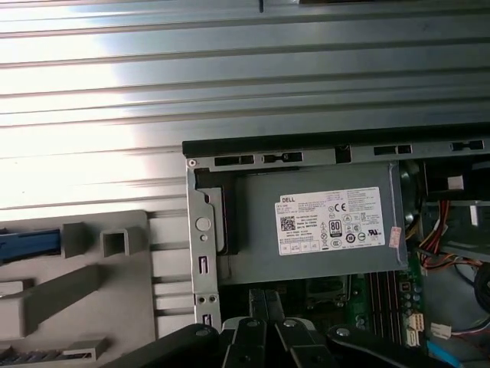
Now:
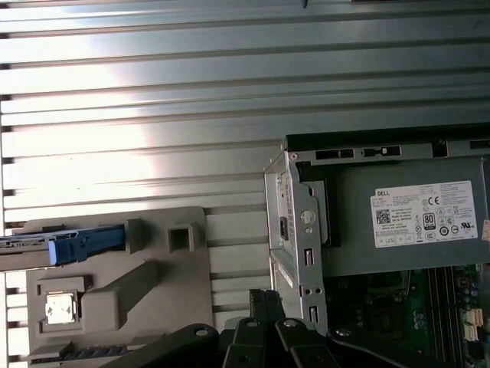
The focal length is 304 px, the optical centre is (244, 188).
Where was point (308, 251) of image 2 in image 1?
[202, 258]
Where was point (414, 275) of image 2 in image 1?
[356, 280]
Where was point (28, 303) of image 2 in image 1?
out of view
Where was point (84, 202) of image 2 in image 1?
[27, 206]
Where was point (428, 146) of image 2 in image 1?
[331, 152]
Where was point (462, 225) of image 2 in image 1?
[369, 232]
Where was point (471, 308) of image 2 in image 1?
[412, 313]
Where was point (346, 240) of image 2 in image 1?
[249, 247]
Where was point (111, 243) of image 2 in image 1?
[41, 248]
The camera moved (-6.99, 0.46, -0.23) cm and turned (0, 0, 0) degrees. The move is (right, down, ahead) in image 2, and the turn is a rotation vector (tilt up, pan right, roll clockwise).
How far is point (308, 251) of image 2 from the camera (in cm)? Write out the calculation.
In image 1: (202, 258)
Lens distortion: small
Corrected for the turn = (202, 258) rotated by (0, 0, 0) degrees = (202, 258)
Disparity in x = 202 - 308 = -106 px
Pixels from centre = 202 - 244 = -42 px
Depth = (focal length * move right - pixels from centre * move ahead) / disparity = (304 * (-6.99) - (-42) * (-0.23)) / (-106) = (-2124.96 - 9.66) / (-106) = -2134.62 / (-106) = 20.1 cm
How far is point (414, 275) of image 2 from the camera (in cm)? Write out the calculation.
In image 1: (356, 280)
Lens distortion: small
Corrected for the turn = (356, 280) rotated by (0, 0, 0) degrees = (356, 280)
Disparity in x = 356 - 414 = -58 px
Pixels from centre = 356 - 244 = 112 px
Depth = (focal length * move right - pixels from centre * move ahead) / disparity = (304 * (-6.99) - 112 * (-0.23)) / (-58) = (-2124.96 - (-25.76)) / (-58) = -2099.2 / (-58) = 36.2 cm
